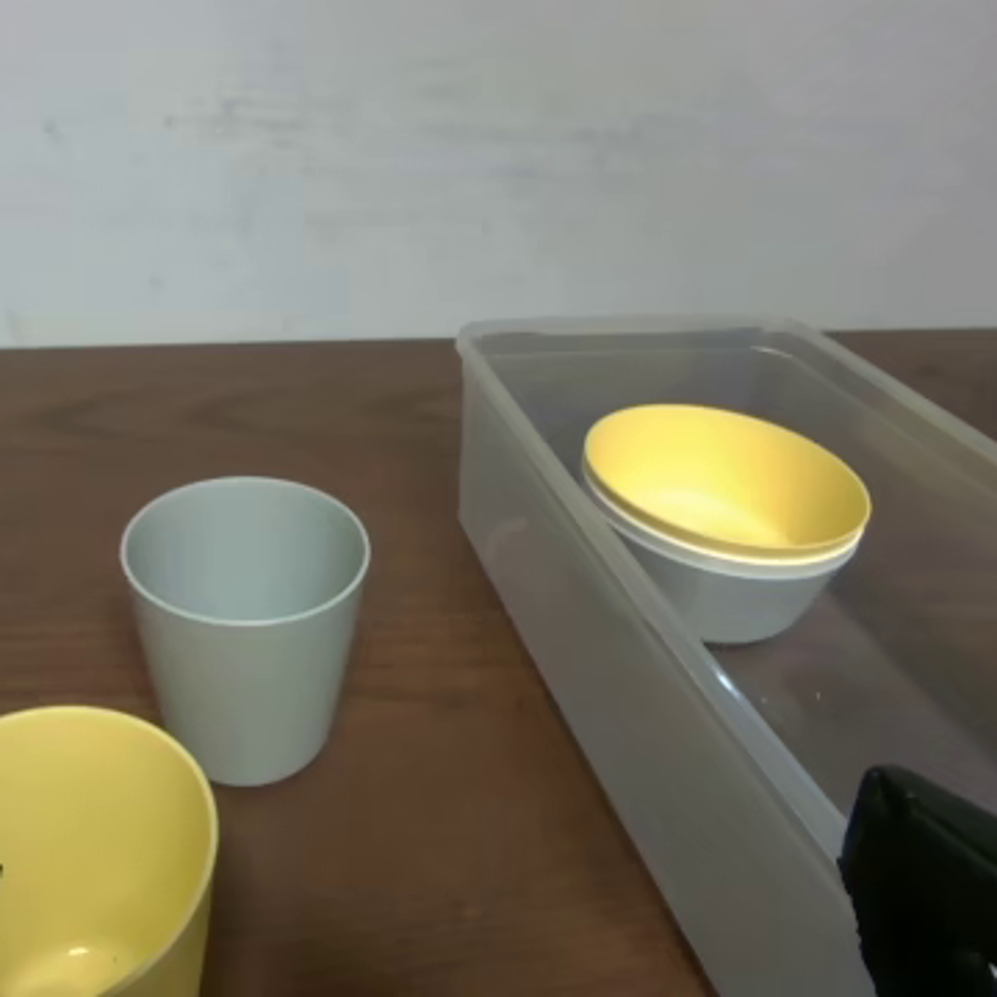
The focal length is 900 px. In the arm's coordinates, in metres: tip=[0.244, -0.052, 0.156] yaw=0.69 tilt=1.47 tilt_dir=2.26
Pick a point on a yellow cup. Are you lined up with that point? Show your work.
Yellow cup: at (101, 821)
Spot straight below the gripper: below the image
Error right in the image ~ -0.065 m
Error up in the image ~ 0.089 m
Image right, in the arm's axes = (cos(yaw), sin(yaw)) = (cos(0.69), sin(0.69)) = (0.771, 0.637)
Image up, in the arm's axes = (-sin(yaw), cos(yaw)) = (-0.637, 0.771)
Move = error right * image right + error up * image up = -0.065 * (0.771, 0.637) + 0.089 * (-0.637, 0.771) = (-0.107, 0.027) m
Target = tip + move = (0.244, -0.052) + (-0.107, 0.027) = (0.137, -0.025) m
Distance to move = sqrt((-0.107)**2 + 0.027**2) = 0.110 m
Lined up (within 0.02 m)? 0.110 >= 0.02, so no
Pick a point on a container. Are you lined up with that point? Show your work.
Container: at (992, 663)
Spot straight below the gripper: below the image
Error right in the image ~ 0.242 m
Error up in the image ~ 0.198 m
Image right, in the arm's axes = (cos(yaw), sin(yaw)) = (cos(0.69), sin(0.69)) = (0.771, 0.637)
Image up, in the arm's axes = (-sin(yaw), cos(yaw)) = (-0.637, 0.771)
Move = error right * image right + error up * image up = 0.242 * (0.771, 0.637) + 0.198 * (-0.637, 0.771) = (0.060, 0.307) m
Target = tip + move = (0.244, -0.052) + (0.060, 0.307) = (0.304, 0.255) m
Distance to move = sqrt(0.060**2 + 0.307**2) = 0.313 m
Lined up (within 0.02 m)? 0.313 >= 0.02, so no
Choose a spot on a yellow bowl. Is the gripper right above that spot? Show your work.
Yellow bowl: at (721, 480)
Spot straight below the gripper: below the image
Error right in the image ~ 0.161 m
Error up in the image ~ 0.299 m
Image right, in the arm's axes = (cos(yaw), sin(yaw)) = (cos(0.69), sin(0.69)) = (0.771, 0.637)
Image up, in the arm's axes = (-sin(yaw), cos(yaw)) = (-0.637, 0.771)
Move = error right * image right + error up * image up = 0.161 * (0.771, 0.637) + 0.299 * (-0.637, 0.771) = (-0.066, 0.333) m
Target = tip + move = (0.244, -0.052) + (-0.066, 0.333) = (0.178, 0.281) m
Distance to move = sqrt((-0.066)**2 + 0.333**2) = 0.339 m
Lined up (within 0.02 m)? 0.339 >= 0.02, so no
